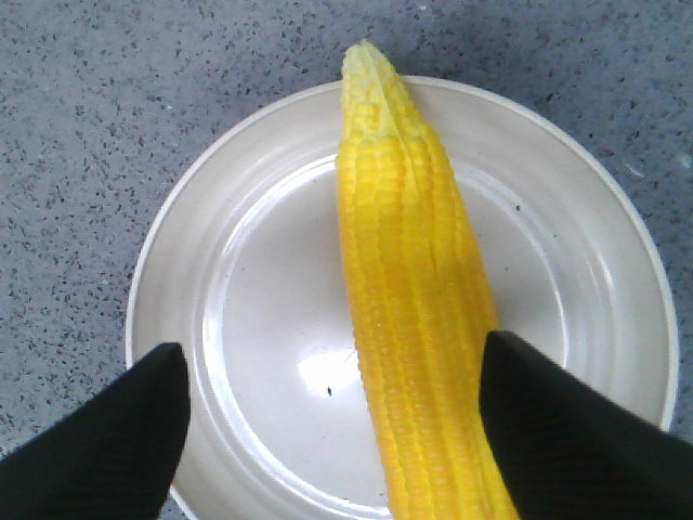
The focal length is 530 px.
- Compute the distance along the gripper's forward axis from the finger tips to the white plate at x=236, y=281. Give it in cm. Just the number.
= 9.6
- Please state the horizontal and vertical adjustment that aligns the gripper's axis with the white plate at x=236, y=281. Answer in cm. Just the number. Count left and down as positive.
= 4.0, 2.6
